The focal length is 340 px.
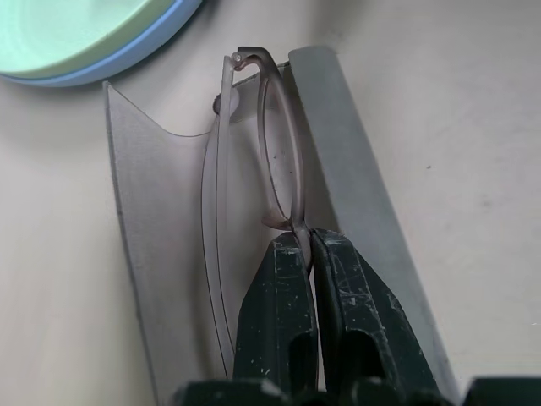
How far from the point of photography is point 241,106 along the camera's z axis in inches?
5.76

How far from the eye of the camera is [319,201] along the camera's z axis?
12.1 centimetres

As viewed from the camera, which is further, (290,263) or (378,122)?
(378,122)

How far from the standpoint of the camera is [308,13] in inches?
6.83

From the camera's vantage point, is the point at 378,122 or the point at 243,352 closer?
the point at 243,352

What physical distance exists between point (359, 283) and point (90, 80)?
7.50 inches

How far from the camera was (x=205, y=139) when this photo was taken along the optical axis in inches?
6.54

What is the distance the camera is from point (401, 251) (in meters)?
0.115

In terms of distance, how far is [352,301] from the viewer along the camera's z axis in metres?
0.066

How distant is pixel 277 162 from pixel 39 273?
0.152 m

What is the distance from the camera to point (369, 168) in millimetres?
124

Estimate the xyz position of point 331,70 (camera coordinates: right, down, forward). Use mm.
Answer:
(24, -53, 132)

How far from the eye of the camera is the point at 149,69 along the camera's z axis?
19.7 centimetres

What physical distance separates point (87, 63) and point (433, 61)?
17.5 cm

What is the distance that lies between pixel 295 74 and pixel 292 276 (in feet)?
0.300

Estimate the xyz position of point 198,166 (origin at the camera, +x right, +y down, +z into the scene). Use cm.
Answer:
(-3.2, -1.7, 14.5)

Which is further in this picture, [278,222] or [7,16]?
[7,16]
